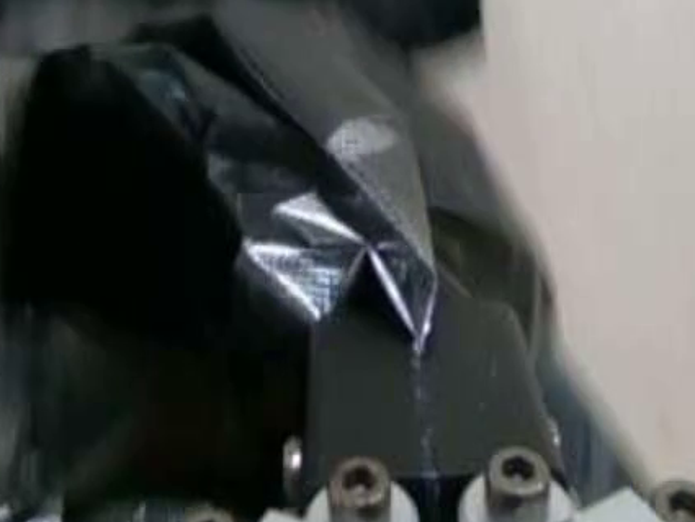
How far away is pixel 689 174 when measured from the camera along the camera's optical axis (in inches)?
21.08

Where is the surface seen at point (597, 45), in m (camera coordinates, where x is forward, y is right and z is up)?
(0.510, 0.161, 0.105)

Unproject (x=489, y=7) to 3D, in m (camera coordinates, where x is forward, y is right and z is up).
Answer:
(0.504, 0.090, 0.122)

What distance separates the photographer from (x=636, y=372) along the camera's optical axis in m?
0.583

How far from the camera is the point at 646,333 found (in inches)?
22.55

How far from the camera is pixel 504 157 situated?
536mm

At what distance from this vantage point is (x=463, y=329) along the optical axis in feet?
0.421

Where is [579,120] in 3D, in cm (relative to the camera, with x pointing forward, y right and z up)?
(52.6, 15.4, 7.0)

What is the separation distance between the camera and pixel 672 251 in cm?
55.3

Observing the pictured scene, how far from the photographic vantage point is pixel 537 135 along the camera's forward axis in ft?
1.737

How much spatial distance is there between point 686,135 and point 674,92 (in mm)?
24

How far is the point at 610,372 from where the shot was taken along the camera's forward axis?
58.3cm

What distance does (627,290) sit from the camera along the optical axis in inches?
22.17
